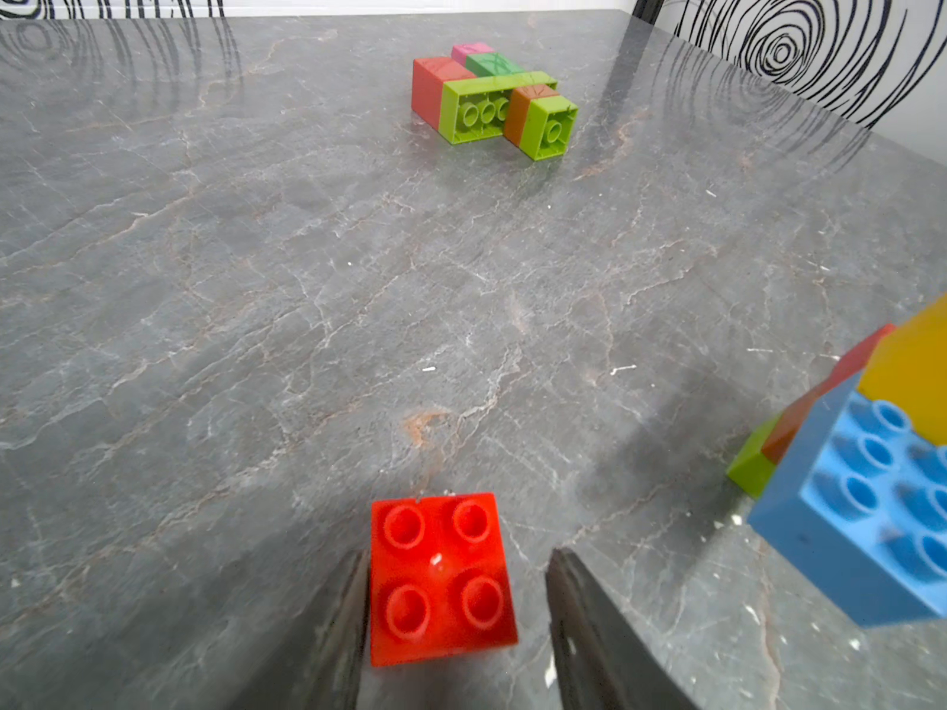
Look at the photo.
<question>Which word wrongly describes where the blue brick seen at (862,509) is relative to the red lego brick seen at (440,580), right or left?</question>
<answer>left</answer>
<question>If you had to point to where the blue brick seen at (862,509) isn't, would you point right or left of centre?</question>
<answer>left</answer>
